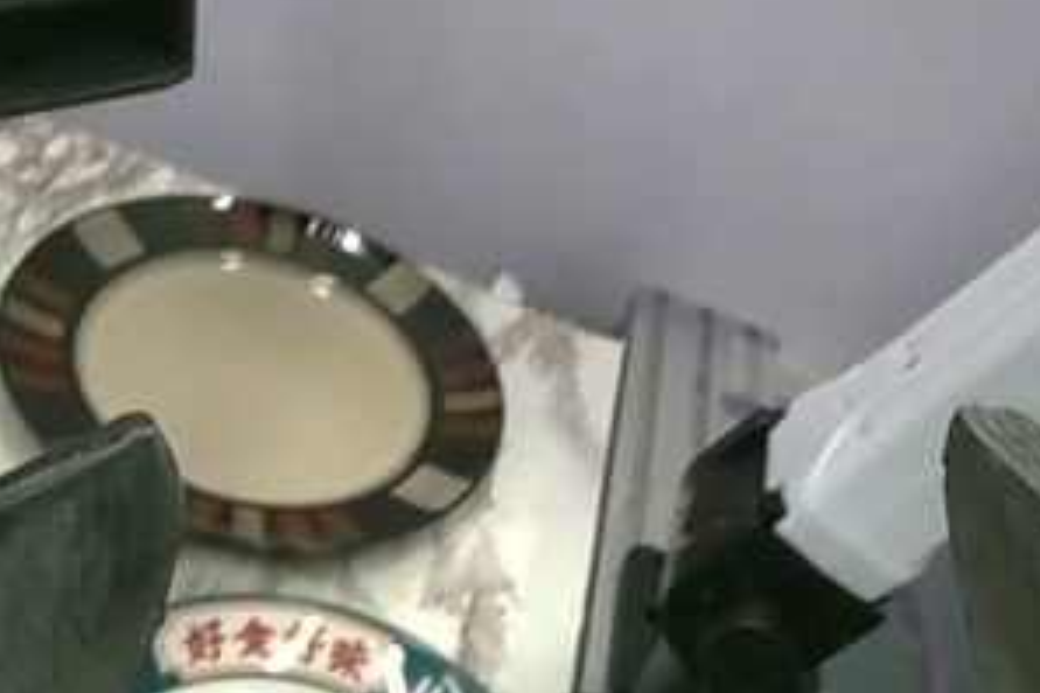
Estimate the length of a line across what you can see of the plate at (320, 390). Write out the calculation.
Physical size ≈ 22.1 cm
Edges: (46, 240), (463, 499)
Apparent size = sqrt((463 - 46)^2 + (499 - 240)^2) = 491 px
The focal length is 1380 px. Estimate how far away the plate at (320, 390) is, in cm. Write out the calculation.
Distance from the camera = focal length * physical size / apparent size = 1380 * 22.1 / 491 = 62.1 cm
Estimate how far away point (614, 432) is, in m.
0.704
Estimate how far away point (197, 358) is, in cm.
61.4
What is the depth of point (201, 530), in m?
0.527
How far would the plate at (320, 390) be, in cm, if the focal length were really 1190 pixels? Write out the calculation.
Distance from the camera = focal length * physical size / apparent size = 1190 * 22.1 / 491 = 53.6 cm
